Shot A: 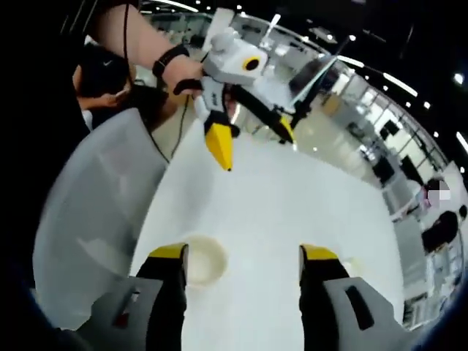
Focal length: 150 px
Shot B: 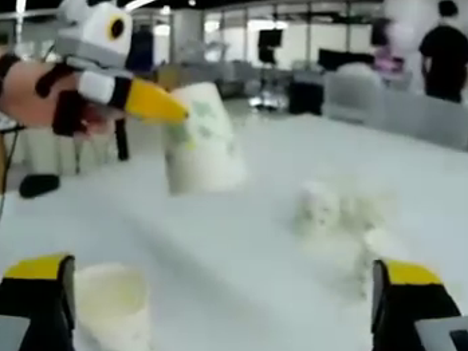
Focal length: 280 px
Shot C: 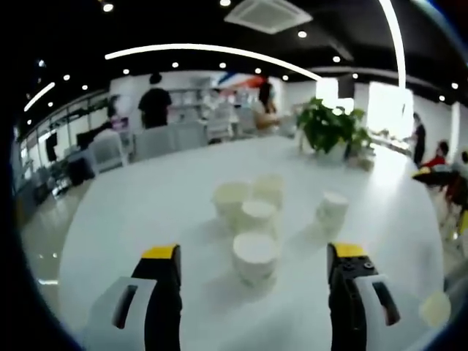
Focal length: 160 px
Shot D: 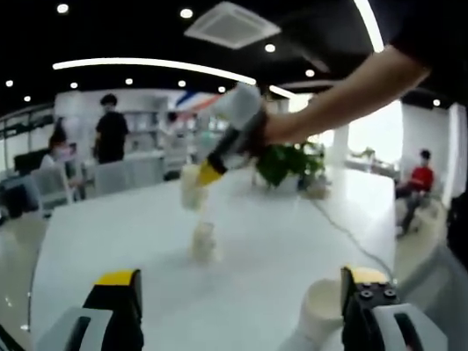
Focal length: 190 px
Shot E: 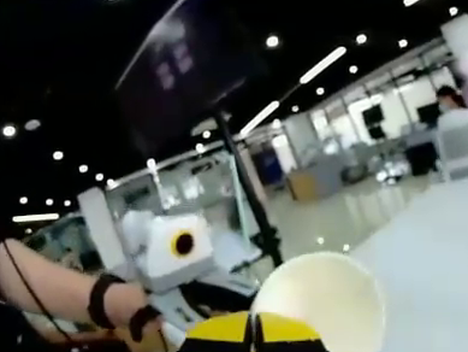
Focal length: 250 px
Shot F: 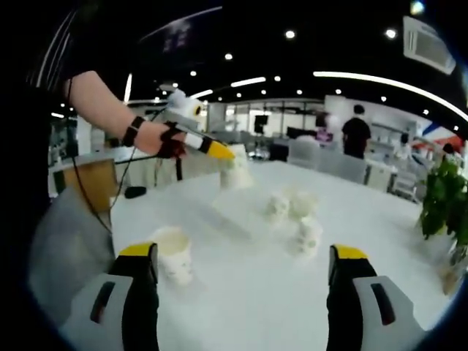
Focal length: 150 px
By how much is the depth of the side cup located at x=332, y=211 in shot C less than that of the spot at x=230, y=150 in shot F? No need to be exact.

56mm

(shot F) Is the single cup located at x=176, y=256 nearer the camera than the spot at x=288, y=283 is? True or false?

true

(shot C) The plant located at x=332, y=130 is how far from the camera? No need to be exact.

575mm

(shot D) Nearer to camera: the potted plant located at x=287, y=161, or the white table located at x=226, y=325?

the white table

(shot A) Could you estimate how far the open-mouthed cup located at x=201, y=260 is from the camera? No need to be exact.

179mm

